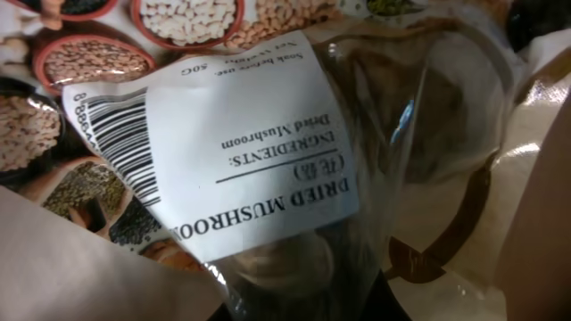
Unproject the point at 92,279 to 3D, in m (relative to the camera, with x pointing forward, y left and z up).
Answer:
(0.236, 0.161, -0.098)

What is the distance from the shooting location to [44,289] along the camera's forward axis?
0.750 ft

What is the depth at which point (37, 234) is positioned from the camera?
22.7 centimetres

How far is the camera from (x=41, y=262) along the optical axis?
0.749ft

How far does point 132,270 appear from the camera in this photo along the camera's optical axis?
0.24 metres

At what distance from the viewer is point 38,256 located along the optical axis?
8.96 inches

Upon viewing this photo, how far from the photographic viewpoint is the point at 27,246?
0.23m

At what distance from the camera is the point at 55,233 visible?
23.0cm

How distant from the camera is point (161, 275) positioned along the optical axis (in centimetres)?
24.7

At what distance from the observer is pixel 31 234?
0.23 m

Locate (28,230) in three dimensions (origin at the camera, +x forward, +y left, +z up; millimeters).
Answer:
(226, 204, -55)

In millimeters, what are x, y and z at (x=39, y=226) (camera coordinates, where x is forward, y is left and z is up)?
(227, 197, -53)
